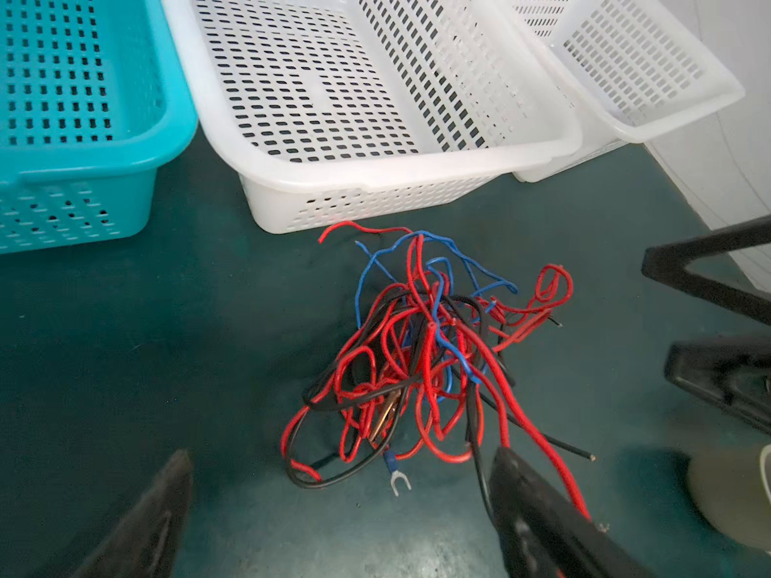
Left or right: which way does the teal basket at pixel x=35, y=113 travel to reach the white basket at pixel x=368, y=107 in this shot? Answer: Right.
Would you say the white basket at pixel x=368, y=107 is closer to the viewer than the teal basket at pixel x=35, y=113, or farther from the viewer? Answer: Farther.
